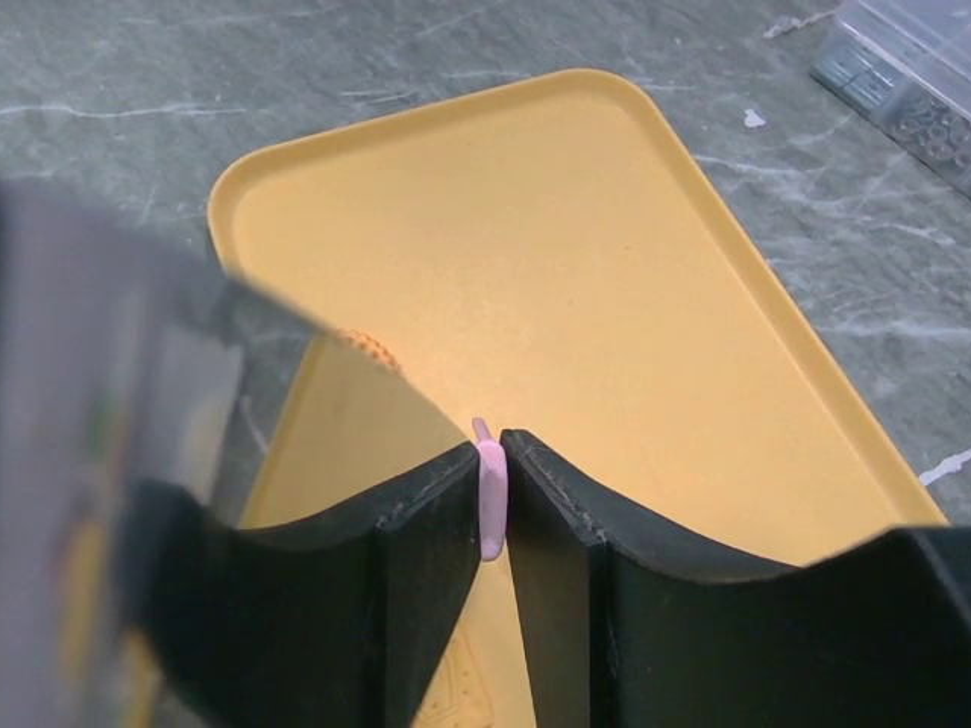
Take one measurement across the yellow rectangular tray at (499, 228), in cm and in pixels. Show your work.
Real size ≈ 29.1 cm
Edge pixels: (353, 126), (942, 518)
Apparent size = √((942 - 353)² + (518 - 126)²) = 708 px
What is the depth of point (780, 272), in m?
0.297
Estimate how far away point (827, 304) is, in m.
0.290
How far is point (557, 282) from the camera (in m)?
0.290
